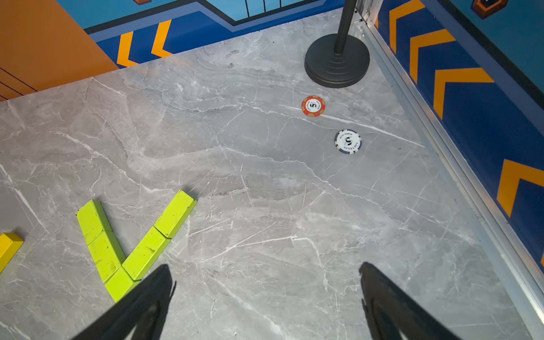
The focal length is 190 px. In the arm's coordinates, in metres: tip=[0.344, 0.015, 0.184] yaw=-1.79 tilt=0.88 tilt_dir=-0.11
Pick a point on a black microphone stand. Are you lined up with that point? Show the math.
Black microphone stand: at (336, 61)
Where the gripper would land if lowered vertically: (284, 263)
Gap right in the picture: about 0.104 m
Gap up in the picture: about 0.307 m
Picture right, in the arm's axes = (cos(yaw), sin(yaw)) = (cos(-1.79), sin(-1.79)) = (-0.217, -0.976)
Picture up, in the arm's axes = (-sin(yaw), cos(yaw)) = (0.976, -0.217)
Move = gap right * picture right + gap up * picture up = 0.104 * (-0.217, -0.976) + 0.307 * (0.976, -0.217) = (0.277, -0.168) m
Goal = tip + move = (0.344, 0.015) + (0.277, -0.168) = (0.621, -0.153) m
Distance to move = sqrt(0.277^2 + (-0.168)^2) = 0.324 m
Lined up (within 0.02 m)? 0.324 >= 0.02, so no
